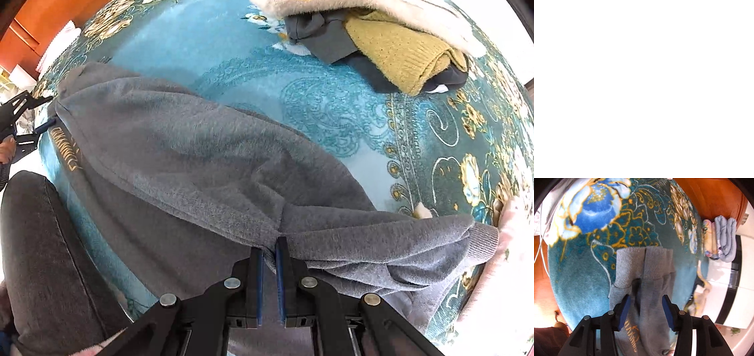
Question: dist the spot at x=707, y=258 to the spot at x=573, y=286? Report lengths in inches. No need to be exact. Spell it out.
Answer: Fifty-eight inches

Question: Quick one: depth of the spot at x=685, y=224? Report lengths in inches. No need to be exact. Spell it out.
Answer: Twelve inches

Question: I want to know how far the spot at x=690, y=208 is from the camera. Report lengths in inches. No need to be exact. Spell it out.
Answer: Fourteen inches

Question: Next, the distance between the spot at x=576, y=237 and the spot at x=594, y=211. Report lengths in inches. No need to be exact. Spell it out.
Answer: Two inches

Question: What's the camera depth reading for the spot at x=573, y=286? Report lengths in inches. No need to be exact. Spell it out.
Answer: Three inches

